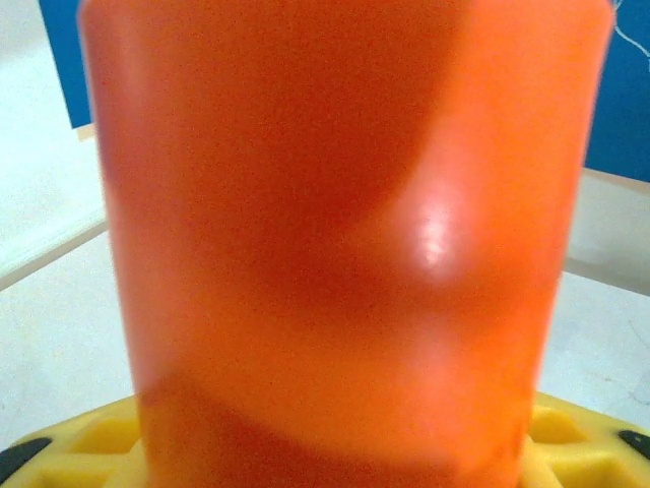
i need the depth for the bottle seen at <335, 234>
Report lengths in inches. 1.9 inches
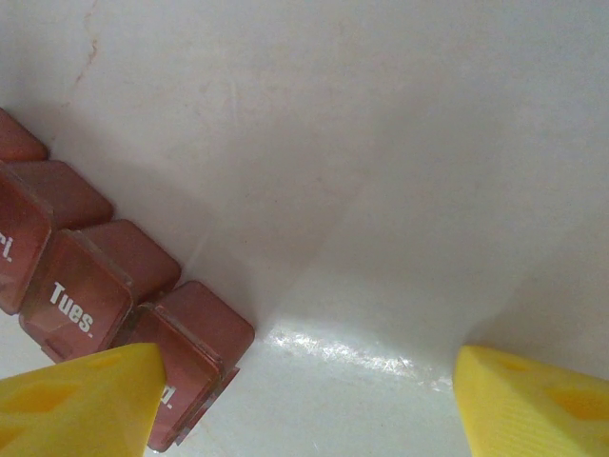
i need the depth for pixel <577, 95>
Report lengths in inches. 2.8 inches
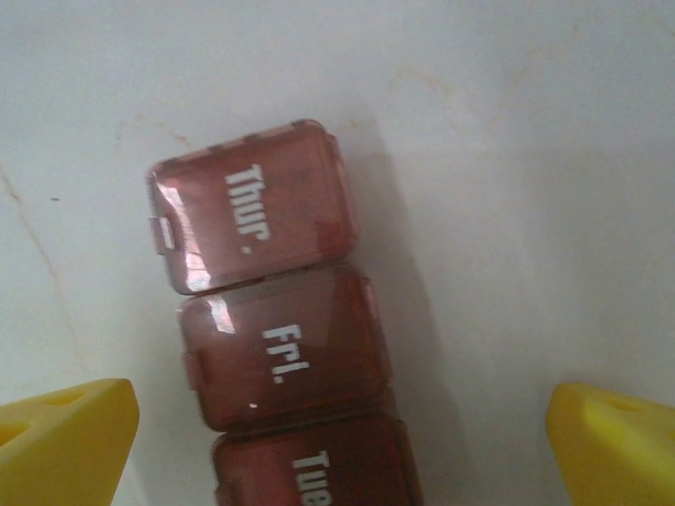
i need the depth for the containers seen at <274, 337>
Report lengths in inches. 3.3 inches
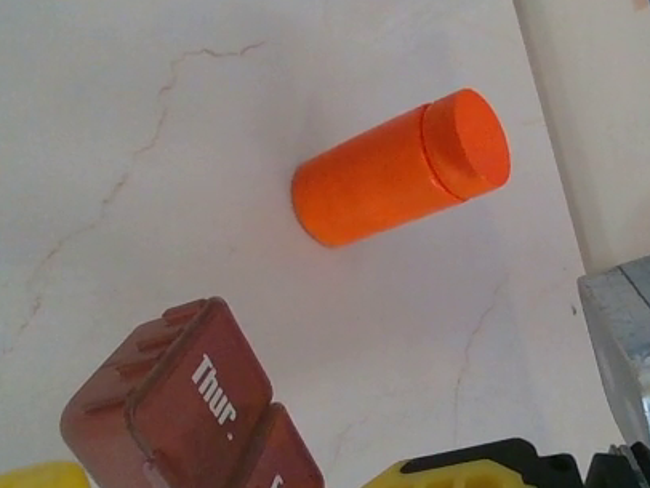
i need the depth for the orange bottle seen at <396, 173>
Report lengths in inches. 11.9 inches
